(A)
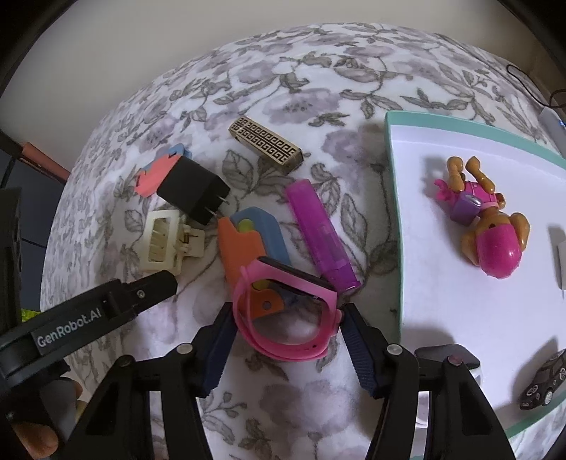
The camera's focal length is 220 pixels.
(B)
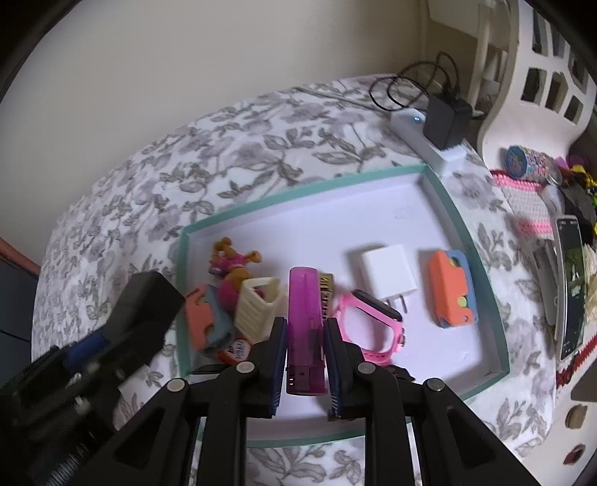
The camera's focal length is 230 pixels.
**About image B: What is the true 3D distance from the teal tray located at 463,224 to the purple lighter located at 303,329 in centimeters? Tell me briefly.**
Straight line: 18.3 cm.

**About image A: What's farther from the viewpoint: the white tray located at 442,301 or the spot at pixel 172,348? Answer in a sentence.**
That would be the spot at pixel 172,348.

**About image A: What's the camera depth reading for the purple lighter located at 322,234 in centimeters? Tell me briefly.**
About 13.5 cm.

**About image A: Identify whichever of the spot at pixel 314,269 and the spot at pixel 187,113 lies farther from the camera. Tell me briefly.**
The spot at pixel 187,113.

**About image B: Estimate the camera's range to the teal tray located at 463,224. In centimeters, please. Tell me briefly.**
Depth: 18.3 cm.

